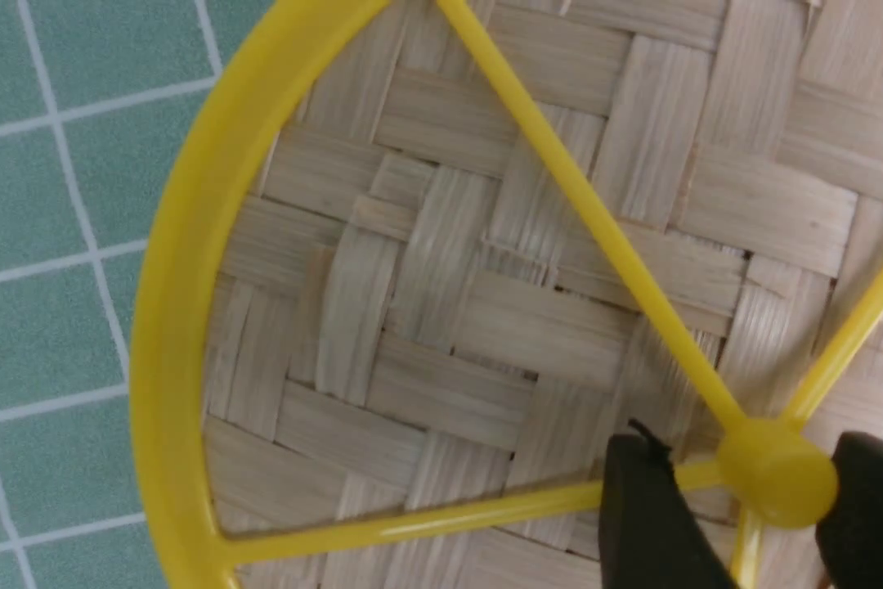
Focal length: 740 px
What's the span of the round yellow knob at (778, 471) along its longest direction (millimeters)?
19 mm.
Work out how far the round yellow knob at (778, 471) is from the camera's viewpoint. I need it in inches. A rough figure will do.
Somewhere near 4 in.
